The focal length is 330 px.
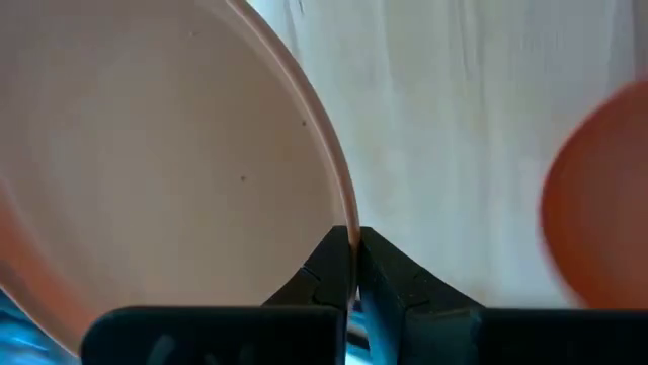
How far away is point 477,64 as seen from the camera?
0.227 metres

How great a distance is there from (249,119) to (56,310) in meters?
0.147

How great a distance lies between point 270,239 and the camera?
0.413ft

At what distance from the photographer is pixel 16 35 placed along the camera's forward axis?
12.5 centimetres

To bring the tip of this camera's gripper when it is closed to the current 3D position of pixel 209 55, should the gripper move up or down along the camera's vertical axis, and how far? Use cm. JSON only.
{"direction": "up", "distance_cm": 6.3}

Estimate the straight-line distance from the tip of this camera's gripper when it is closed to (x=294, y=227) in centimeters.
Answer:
2.4

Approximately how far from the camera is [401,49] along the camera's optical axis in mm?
254

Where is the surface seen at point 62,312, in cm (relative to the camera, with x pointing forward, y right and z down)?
(16.3, -13.3, 6.4)

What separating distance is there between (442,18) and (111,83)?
209 mm

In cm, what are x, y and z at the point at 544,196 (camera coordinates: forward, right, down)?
(20.5, 13.8, 0.7)

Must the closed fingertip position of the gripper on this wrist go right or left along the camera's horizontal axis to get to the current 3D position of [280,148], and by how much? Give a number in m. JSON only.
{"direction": "left", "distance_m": 0.026}

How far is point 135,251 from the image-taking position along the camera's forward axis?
0.153 meters

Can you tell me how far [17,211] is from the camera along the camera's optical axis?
0.156 m

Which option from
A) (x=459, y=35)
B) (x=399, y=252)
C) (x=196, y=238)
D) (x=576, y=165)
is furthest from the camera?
(x=459, y=35)

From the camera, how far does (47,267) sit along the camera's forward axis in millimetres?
163

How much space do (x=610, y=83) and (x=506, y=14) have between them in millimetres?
73

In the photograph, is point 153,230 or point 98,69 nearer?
point 98,69

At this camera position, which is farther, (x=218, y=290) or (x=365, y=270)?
(x=218, y=290)

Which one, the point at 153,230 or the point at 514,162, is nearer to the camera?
the point at 153,230

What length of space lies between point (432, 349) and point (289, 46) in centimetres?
31.2

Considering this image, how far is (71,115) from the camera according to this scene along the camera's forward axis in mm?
137

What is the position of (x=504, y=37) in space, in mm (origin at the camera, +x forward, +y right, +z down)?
(212, 116, -96)

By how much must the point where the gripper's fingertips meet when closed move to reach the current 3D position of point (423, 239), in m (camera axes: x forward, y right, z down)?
(0.200, 0.082, 0.032)

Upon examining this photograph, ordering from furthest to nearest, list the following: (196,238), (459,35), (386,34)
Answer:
(386,34) → (459,35) → (196,238)

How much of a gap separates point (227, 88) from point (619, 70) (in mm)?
218

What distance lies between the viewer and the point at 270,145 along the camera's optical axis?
0.114 metres

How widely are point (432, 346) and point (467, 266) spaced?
271 mm
